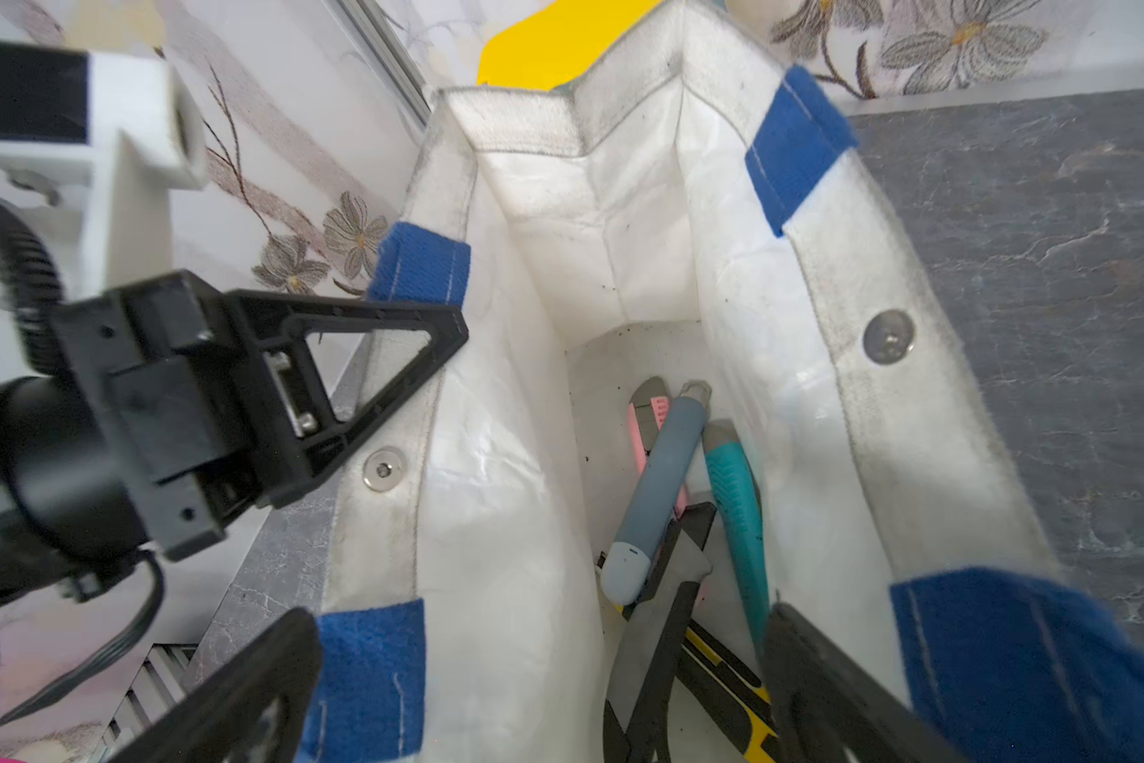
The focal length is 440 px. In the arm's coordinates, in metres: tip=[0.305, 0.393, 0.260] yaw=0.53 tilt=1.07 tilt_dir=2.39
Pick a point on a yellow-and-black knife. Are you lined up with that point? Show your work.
Yellow-and-black knife: pixel (725, 691)
Spot straight below the gripper: (706, 658)
Error right in the picture: about 0.008 m
Error up in the picture: about -0.015 m
Picture right, in the arm's axes = (cos(yaw), sin(yaw)) = (cos(0.53), sin(0.53)) = (0.863, 0.506)
Picture up, in the arm's axes = (-sin(yaw), cos(yaw)) = (-0.506, 0.863)
Move = error right * picture right + error up * picture up = 0.008 * (0.863, 0.506) + (-0.015) * (-0.506, 0.863) = (0.014, -0.009) m
New position = tip + move = (0.305, 0.393) + (0.014, -0.009) = (0.319, 0.384) m
Distance to move = sqrt(0.014^2 + (-0.009)^2) = 0.017 m
Lined up (within 0.02 m)? 0.017 < 0.02, so yes
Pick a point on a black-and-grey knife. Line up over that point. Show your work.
Black-and-grey knife: pixel (650, 657)
Spot straight below the gripper: (706, 658)
Error right in the picture: about -0.023 m
Error up in the picture: about 0.000 m
Picture right, in the arm's axes = (cos(yaw), sin(yaw)) = (cos(0.53), sin(0.53)) = (0.863, 0.506)
Picture up, in the arm's axes = (-sin(yaw), cos(yaw)) = (-0.506, 0.863)
Move = error right * picture right + error up * picture up = -0.023 * (0.863, 0.506) + 0.000 * (-0.506, 0.863) = (-0.020, -0.012) m
New position = tip + move = (0.305, 0.393) + (-0.020, -0.012) = (0.285, 0.381) m
Distance to move = sqrt((-0.020)^2 + (-0.012)^2) = 0.023 m
Already lined up (within 0.02 m)? 0.023 >= 0.02, so no
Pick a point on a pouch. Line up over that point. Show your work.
Pouch: pixel (493, 478)
Spot straight below the gripper: (706, 658)
Error right in the picture: about -0.048 m
Error up in the picture: about 0.058 m
Picture right, in the arm's axes = (cos(yaw), sin(yaw)) = (cos(0.53), sin(0.53)) = (0.863, 0.506)
Picture up, in the arm's axes = (-sin(yaw), cos(yaw)) = (-0.506, 0.863)
Move = error right * picture right + error up * picture up = -0.048 * (0.863, 0.506) + 0.058 * (-0.506, 0.863) = (-0.071, 0.026) m
New position = tip + move = (0.305, 0.393) + (-0.071, 0.026) = (0.234, 0.419) m
Distance to move = sqrt((-0.071)^2 + 0.026^2) = 0.076 m
Already lined up (within 0.02 m)? 0.076 >= 0.02, so no
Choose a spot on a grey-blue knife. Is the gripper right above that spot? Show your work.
Grey-blue knife: pixel (656, 494)
Spot straight below the gripper: (706, 658)
Error right in the picture: about -0.011 m
Error up in the picture: about 0.088 m
Picture right, in the arm's axes = (cos(yaw), sin(yaw)) = (cos(0.53), sin(0.53)) = (0.863, 0.506)
Picture up, in the arm's axes = (-sin(yaw), cos(yaw)) = (-0.506, 0.863)
Move = error right * picture right + error up * picture up = -0.011 * (0.863, 0.506) + 0.088 * (-0.506, 0.863) = (-0.054, 0.070) m
New position = tip + move = (0.305, 0.393) + (-0.054, 0.070) = (0.251, 0.463) m
Distance to move = sqrt((-0.054)^2 + 0.070^2) = 0.088 m
Lined up (within 0.02 m)? 0.088 >= 0.02, so no
